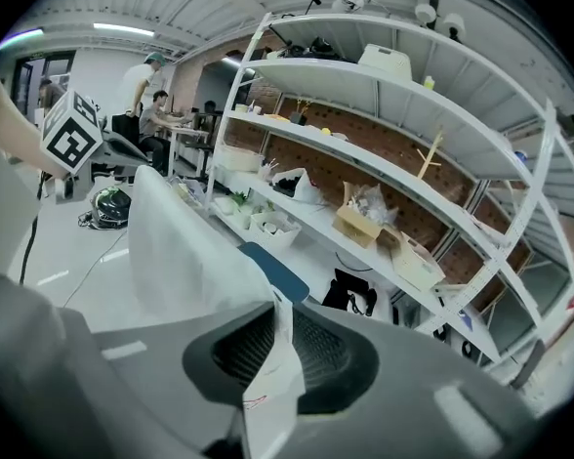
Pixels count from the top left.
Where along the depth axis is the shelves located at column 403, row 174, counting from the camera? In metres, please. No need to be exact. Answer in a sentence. It's 0.5 m away.
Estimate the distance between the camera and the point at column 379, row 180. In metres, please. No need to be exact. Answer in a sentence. It's roughly 1.1 m from the lens.
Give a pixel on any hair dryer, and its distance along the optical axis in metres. This photo doesn't show any hair dryer.
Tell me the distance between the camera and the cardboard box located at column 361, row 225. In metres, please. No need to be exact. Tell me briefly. 0.6 m, roughly.
